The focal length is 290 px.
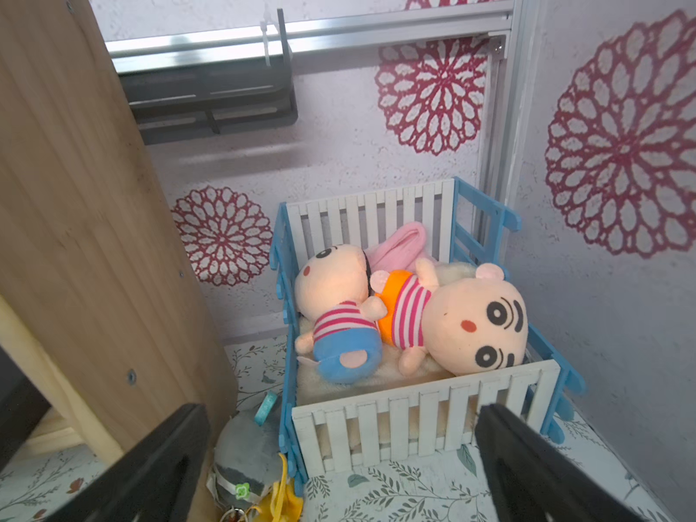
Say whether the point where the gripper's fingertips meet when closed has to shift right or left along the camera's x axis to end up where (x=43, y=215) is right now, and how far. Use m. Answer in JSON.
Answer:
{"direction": "left", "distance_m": 0.158}

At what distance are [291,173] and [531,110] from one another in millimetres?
350

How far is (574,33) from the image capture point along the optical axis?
317 mm

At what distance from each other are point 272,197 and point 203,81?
17.0 cm

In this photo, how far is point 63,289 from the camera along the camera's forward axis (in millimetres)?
154

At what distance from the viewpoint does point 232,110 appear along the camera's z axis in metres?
0.291

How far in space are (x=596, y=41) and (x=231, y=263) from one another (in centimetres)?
54.3

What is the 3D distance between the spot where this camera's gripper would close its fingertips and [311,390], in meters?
0.274

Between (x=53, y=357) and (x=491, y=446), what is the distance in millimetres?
198

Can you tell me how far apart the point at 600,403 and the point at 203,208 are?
1.981ft

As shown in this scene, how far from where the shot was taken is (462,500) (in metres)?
0.300

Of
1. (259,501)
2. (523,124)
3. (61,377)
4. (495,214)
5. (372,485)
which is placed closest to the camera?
(61,377)

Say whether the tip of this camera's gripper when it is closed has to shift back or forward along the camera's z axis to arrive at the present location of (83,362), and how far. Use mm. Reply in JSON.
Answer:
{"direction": "forward", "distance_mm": 64}

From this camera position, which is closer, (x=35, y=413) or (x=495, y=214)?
(x=35, y=413)

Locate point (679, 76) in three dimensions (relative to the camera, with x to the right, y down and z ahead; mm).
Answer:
(270, -140, 240)

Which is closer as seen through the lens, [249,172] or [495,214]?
[495,214]

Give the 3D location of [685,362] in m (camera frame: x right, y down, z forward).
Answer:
(0.308, 0.086, 0.274)

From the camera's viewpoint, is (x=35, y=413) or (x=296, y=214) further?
(x=296, y=214)

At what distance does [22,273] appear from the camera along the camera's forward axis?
0.133 metres

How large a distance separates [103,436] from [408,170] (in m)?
0.459

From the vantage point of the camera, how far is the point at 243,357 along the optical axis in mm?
485

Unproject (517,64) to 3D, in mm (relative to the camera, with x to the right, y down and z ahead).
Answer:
(221, -240, 381)

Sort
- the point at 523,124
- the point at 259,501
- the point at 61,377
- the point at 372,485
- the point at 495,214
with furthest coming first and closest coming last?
the point at 523,124
the point at 495,214
the point at 372,485
the point at 259,501
the point at 61,377

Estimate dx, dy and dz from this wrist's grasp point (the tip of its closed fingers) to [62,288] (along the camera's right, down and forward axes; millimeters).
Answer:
(-152, -35, 57)

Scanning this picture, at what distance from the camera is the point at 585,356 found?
387 millimetres

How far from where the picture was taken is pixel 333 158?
17.85 inches

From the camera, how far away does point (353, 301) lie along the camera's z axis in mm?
363
